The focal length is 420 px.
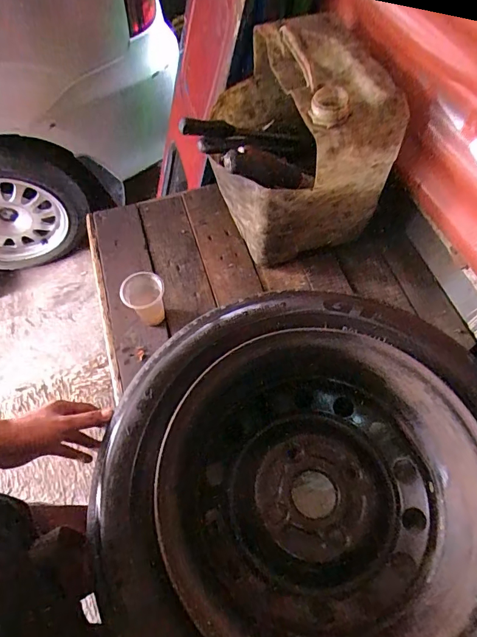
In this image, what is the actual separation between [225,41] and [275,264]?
0.476 m

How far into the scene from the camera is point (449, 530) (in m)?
0.499

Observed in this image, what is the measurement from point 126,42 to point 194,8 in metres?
0.607

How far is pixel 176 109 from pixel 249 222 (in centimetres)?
66.1

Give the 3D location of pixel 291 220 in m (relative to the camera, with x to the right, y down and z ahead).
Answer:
(0.091, -0.168, 0.725)

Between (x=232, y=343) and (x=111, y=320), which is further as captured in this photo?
(x=111, y=320)

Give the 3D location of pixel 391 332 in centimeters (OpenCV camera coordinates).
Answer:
(21.0, 1.9, 57.7)

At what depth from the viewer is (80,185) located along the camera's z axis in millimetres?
1524

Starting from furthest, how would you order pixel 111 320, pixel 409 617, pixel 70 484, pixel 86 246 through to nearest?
pixel 86 246
pixel 70 484
pixel 111 320
pixel 409 617

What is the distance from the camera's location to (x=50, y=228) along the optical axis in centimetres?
159.9

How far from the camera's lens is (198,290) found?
0.812 metres

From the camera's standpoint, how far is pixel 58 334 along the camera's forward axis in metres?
1.581

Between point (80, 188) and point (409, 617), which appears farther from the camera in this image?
point (80, 188)

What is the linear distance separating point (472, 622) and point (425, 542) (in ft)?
0.387

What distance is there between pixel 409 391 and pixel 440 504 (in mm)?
143

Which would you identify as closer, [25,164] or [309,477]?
[309,477]

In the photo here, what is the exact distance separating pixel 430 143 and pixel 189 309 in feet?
1.604

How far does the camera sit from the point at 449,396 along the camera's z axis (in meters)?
0.513

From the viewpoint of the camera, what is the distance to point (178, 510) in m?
0.497

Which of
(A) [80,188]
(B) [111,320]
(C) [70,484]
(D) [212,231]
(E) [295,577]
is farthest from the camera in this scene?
(A) [80,188]

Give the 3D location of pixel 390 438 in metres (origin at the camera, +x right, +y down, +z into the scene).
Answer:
(0.224, 0.176, 0.620)

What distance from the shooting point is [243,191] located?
0.704 metres

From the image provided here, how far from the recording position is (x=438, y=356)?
56.8cm
